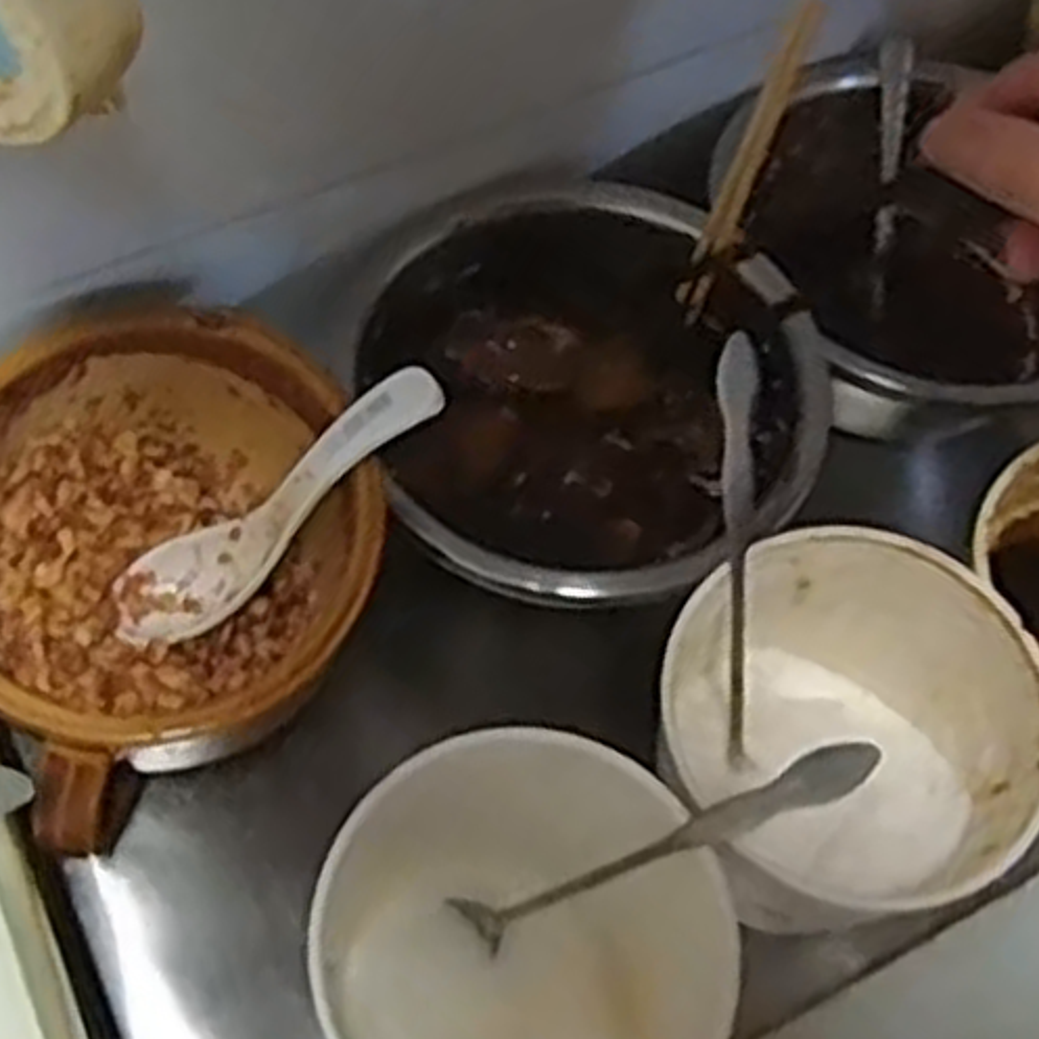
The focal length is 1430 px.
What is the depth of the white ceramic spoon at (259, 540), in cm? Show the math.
Opposite edges: (120, 635), (443, 399)
Actual size parallel to the image plane ≈ 13.5 cm
Apparent size = √((443 − 120)² + (635 − 399)²) = 400 px
Depth = focal length × actual size / apparent size = 1430 × 13.5 / 400 = 48.3 cm
